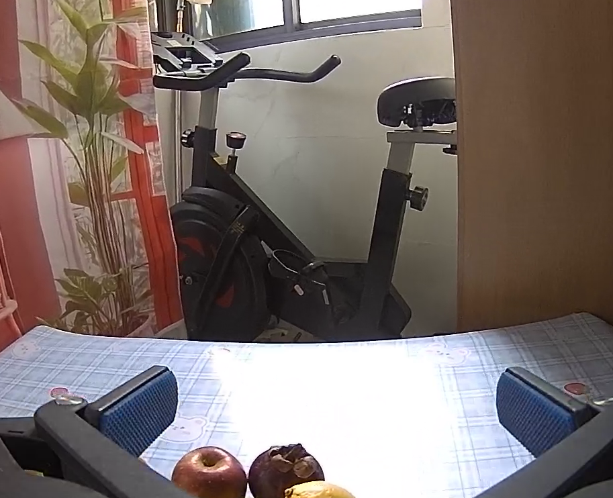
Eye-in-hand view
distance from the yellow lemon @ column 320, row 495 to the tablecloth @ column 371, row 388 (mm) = 233
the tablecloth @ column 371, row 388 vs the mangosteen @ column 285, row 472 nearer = mangosteen
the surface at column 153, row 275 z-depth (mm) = 1354
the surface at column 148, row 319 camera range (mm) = 1349
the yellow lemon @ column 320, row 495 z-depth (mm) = 317
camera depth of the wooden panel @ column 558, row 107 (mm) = 589
